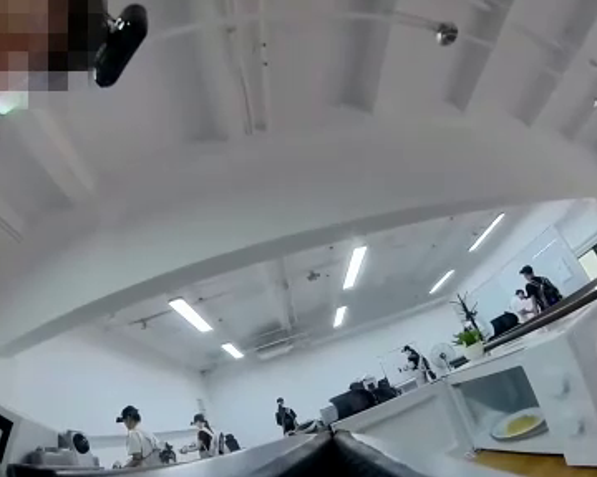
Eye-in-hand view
Depth-wise, of the spot at pixel <315, 368> and the spot at pixel <501, 179>, the nearer is the spot at pixel <501, 179>.
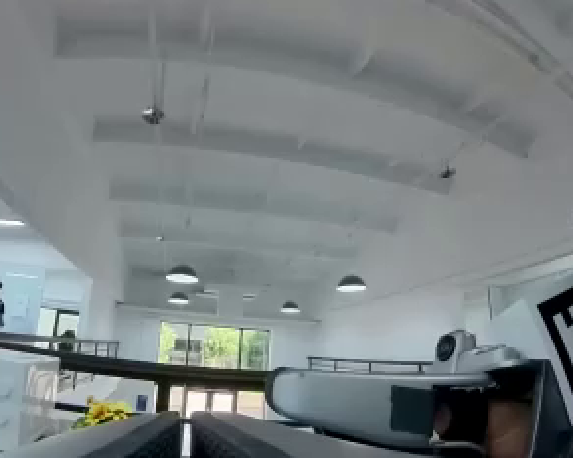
Depth-wise, of the spot at pixel <338, 226> and the spot at pixel <192, 109>, the nearer is the spot at pixel <192, 109>.
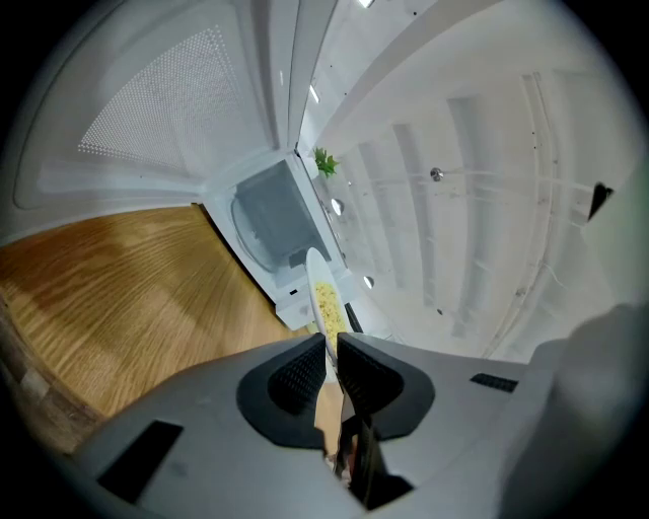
Depth-wise, of the spot at pixel <242, 298> and the spot at pixel <190, 279>, the nearer is the spot at pixel <190, 279>.
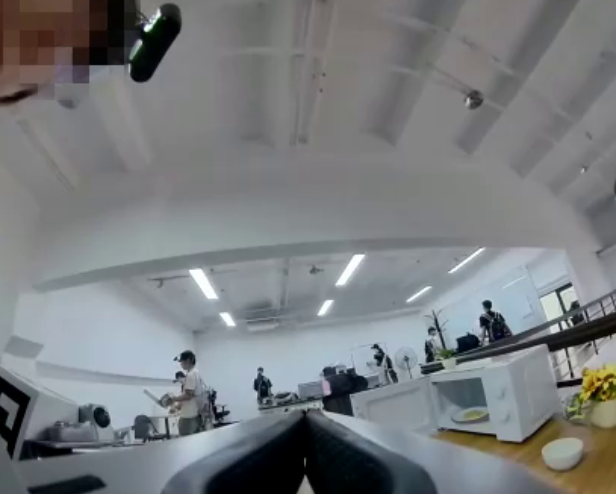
Depth-wise, of the spot at pixel <209, 344> and the spot at pixel <149, 262>, the nearer is the spot at pixel <149, 262>.
